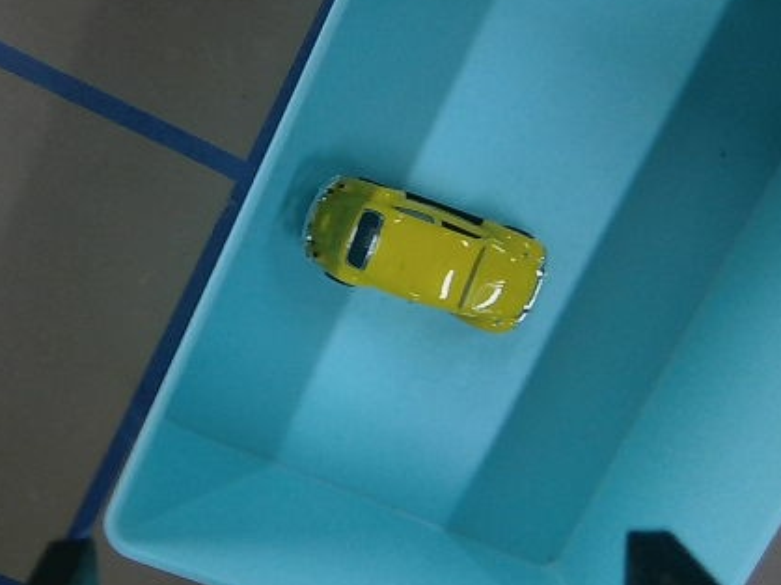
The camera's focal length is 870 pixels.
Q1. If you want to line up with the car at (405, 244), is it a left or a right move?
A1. right

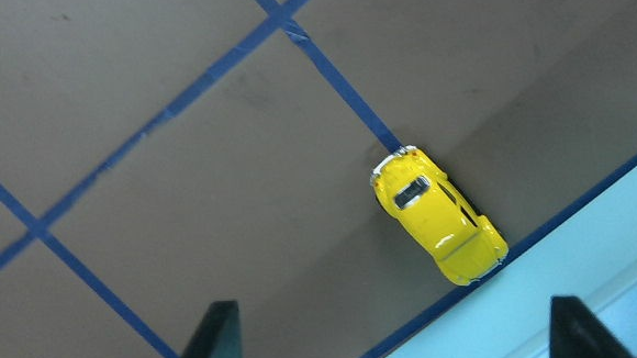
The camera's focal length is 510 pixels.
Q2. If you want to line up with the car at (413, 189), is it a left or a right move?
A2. right

